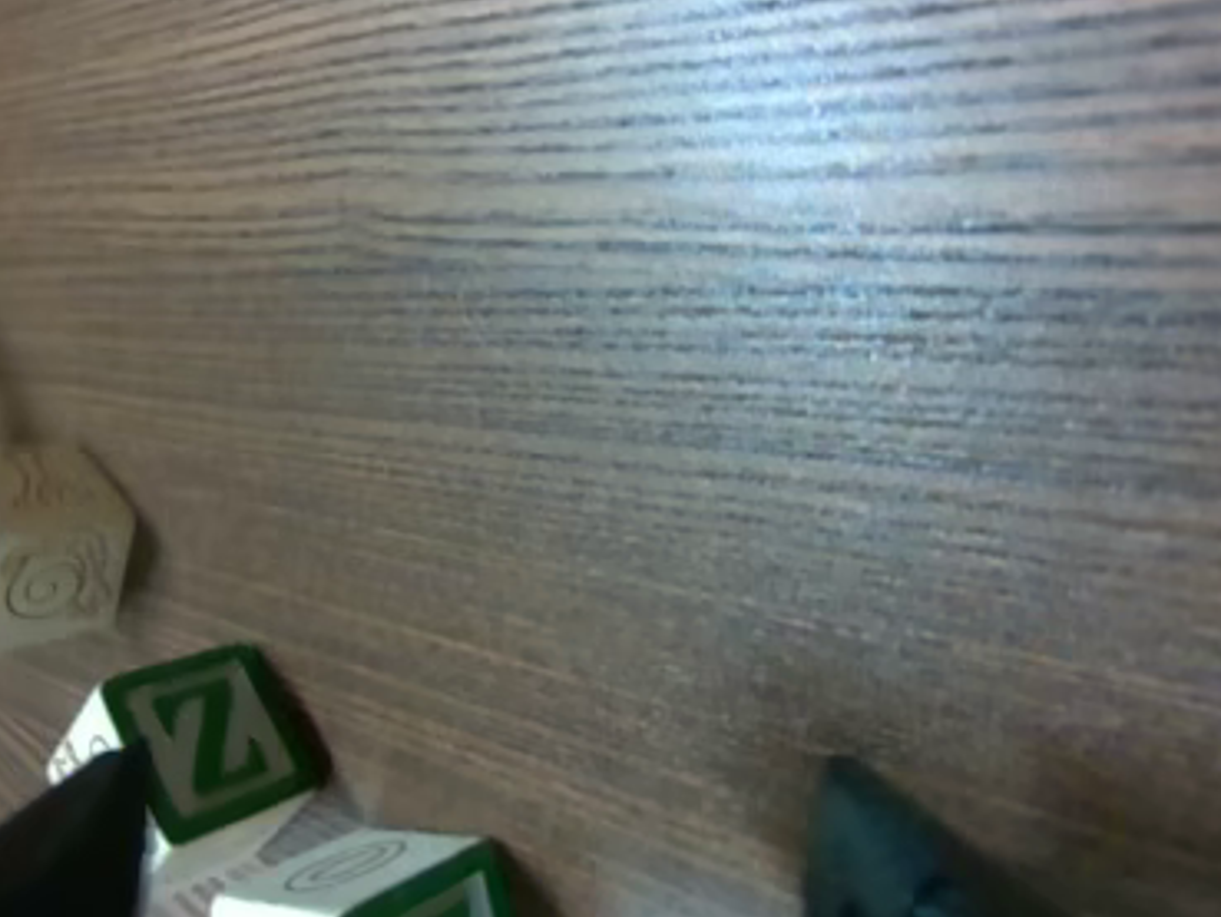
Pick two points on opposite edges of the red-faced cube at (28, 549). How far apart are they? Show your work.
True size ≈ 4.0 cm
Edge pixels: (28, 448), (28, 643)
Apparent size = 643 - 448 = 195 px
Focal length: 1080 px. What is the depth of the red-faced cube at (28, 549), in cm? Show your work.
Distance = focal length · true size / apparent size = 1080 · 4.0 / 195 = 22.2 cm
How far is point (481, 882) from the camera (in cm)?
15.0
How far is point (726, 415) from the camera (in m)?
0.122
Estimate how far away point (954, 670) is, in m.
0.107
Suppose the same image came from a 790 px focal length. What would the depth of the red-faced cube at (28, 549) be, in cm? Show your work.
Distance = focal length · true size / apparent size = 790 · 4.0 / 195 = 16.2 cm
